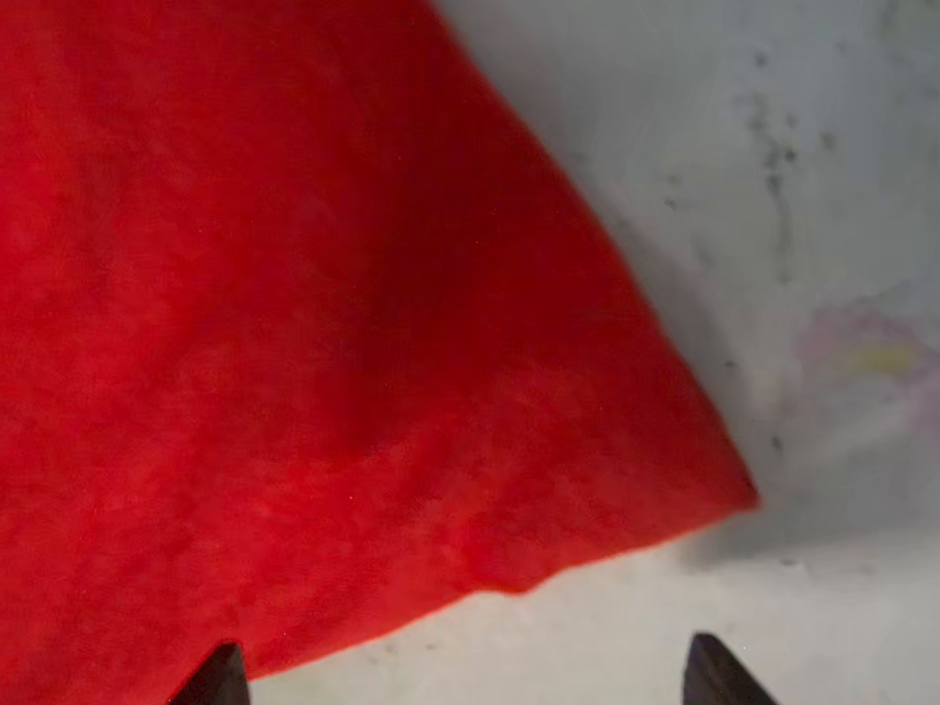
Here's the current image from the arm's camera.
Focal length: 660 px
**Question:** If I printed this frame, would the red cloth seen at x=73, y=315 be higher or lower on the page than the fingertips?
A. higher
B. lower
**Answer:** A

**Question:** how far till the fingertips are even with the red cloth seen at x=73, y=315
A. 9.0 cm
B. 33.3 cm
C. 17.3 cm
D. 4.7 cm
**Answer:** D

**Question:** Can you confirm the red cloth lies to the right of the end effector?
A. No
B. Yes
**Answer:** A

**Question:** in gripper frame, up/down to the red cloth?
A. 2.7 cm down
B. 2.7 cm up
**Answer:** B

